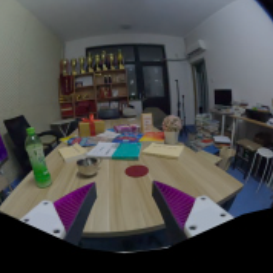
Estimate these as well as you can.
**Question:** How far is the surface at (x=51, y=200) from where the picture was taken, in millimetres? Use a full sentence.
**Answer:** Seen from the camera, the surface at (x=51, y=200) lies at a depth of 317 mm.

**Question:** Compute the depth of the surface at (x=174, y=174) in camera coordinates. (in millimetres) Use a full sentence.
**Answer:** In camera coordinates, the surface at (x=174, y=174) has a depth of 465 mm.

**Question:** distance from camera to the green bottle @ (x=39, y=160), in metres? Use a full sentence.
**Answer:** The depth of the green bottle @ (x=39, y=160) is 0.344 m.

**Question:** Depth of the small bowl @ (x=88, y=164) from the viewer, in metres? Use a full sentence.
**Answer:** Looking through the camera, the small bowl @ (x=88, y=164) is about 0.477 m away.

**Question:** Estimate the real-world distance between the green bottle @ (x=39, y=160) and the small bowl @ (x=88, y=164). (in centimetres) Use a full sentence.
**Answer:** The real-world distance between the green bottle @ (x=39, y=160) and the small bowl @ (x=88, y=164) is approximately 18.9 cm.

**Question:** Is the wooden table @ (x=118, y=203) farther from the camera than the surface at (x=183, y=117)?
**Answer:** No

